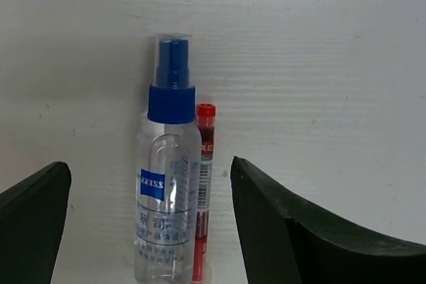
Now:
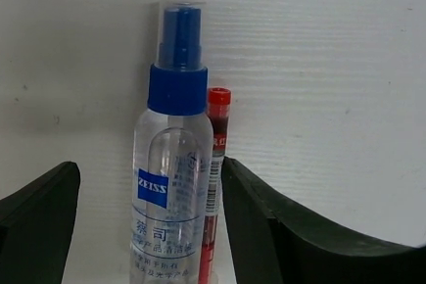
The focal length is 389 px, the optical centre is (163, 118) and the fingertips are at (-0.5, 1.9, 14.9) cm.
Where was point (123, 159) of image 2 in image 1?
[127, 164]
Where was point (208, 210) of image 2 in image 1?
[199, 206]
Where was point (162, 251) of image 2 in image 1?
[161, 238]
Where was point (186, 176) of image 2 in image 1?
[180, 177]
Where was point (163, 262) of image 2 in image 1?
[162, 249]
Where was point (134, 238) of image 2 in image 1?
[138, 230]
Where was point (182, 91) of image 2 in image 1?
[175, 105]
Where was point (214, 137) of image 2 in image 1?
[203, 144]
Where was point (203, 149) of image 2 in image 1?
[193, 153]
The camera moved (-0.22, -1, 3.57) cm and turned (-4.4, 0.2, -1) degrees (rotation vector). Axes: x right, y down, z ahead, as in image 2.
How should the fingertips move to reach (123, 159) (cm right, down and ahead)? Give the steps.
Match in image 1: (127, 164)
Lens distortion: small
Without the rotation = (127, 164) rotated by (4.4, -0.2, 1) degrees = (125, 133)
Disparity in y = 133 − 159 = -26 px
Pixels from centre = 133 − 118 = 15 px
Depth = (focal length × move down − pixels from centre × move ahead) / disparity = (389 × (-1) − 15 × 3.57) / (-26) = (-389 − 53.55) / (-26) = -442.55 / (-26) = 17.0 cm
Right of the camera = (x − centre x) × depth / focal length = (123 − 163) × 17.0 / 389 = -1.7 cm
Down from the camera = (y − centre y) × depth / focal length = (159 − 118) × 17.0 / 389 = 1.8 cm
Offset = (right, down, depth) − fingertips = (-1.7, 1.8, 17.0) − (-0.5, 1.9, 14.9) = (-1.2, -0.1, 2.1) cm
Would the fingertips close on that exact spot? maybe
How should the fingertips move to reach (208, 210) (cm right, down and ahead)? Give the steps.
Match in image 1: (199, 206)
Lens distortion: small
Without the rotation = (199, 206) rotated by (4.4, -0.2, 1) degrees = (196, 176)
Disparity in y = 176 − 210 = -34 px
Pixels from centre = 176 − 118 = 58 px
Depth = (focal length × move down − pixels from centre × move ahead) / disparity = (389 × (-1) − 58 × 3.57) / (-34) = (-389 − 207.06) / (-34) = -596.06 / (-34) = 17.5 cm
Right of the camera = (x − centre x) × depth / focal length = (208 − 163) × 17.5 / 389 = 2.0 cm
Down from the camera = (y − centre y) × depth / focal length = (210 − 118) × 17.5 / 389 = 4.1 cm
Offset = (right, down, depth) − fingertips = (2.0, 4.1, 17.5) − (-0.5, 1.9, 14.9) = (2.5, 2.2, 2.6) cm
Would the fingertips close on that exact spot? no
